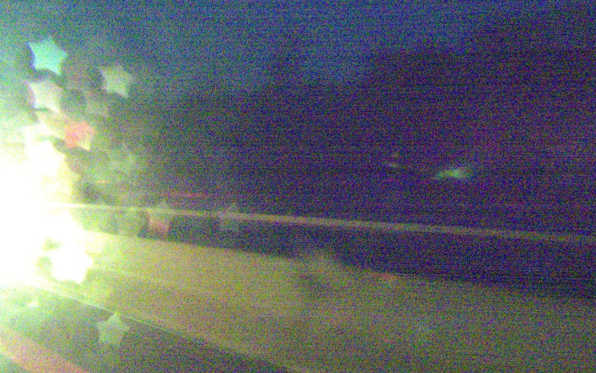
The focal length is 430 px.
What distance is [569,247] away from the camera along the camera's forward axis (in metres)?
4.09

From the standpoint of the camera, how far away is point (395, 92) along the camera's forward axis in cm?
3406

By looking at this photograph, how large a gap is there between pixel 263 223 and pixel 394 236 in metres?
1.86

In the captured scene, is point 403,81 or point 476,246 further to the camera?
point 403,81

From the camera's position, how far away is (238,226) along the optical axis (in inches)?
245

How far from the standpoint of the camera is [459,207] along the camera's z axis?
938 inches

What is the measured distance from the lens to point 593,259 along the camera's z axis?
13.1 feet

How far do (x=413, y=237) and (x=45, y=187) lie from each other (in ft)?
229

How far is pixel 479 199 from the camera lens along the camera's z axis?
2018cm

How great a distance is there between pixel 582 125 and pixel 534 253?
28224 mm

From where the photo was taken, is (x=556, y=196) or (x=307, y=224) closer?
(x=307, y=224)

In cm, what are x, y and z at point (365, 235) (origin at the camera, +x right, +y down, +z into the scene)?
(76, 55, 513)

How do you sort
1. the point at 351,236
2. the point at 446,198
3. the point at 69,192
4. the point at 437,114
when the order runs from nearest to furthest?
the point at 351,236 → the point at 446,198 → the point at 437,114 → the point at 69,192

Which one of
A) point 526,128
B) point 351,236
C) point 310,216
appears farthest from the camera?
point 526,128

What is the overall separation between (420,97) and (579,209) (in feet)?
51.1

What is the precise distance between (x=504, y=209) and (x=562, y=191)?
650 cm

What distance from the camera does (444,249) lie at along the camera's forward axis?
4.65 metres

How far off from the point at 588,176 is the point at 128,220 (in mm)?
25673

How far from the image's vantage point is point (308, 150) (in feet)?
137

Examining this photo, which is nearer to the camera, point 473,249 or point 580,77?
point 473,249

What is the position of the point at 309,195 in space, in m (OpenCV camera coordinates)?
(0.72, 0.57, 30.00)

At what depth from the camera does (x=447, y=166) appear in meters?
41.8

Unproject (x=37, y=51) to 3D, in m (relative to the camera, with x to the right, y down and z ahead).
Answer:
(-0.96, -0.48, 1.48)
